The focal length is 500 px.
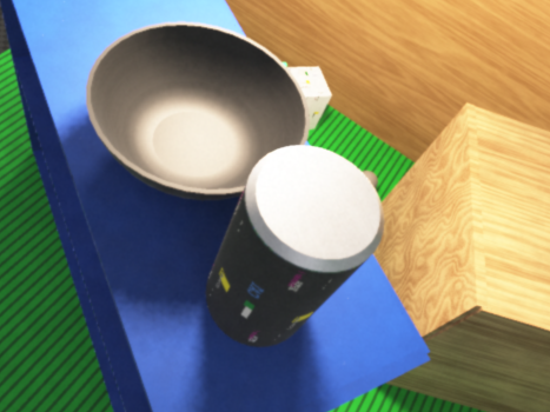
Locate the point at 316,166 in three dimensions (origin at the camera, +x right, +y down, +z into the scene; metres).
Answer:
(0.019, -0.018, 0.235)

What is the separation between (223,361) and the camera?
299 mm

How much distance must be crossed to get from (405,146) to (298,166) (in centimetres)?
101.0

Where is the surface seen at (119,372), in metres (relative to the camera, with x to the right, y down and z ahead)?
(-0.143, 0.153, 0.459)

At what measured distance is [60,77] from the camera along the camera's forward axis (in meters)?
0.37

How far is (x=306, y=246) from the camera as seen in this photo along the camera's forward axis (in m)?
0.21

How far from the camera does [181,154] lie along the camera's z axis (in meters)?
0.36

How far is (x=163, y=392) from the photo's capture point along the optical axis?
281 millimetres

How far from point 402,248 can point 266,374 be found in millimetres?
457

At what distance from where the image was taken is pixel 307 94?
0.87 metres

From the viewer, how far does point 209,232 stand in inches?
13.42

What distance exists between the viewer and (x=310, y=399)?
0.30 meters

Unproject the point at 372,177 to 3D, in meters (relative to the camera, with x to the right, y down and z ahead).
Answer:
(0.170, -0.050, 0.883)

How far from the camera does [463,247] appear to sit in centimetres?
55.8
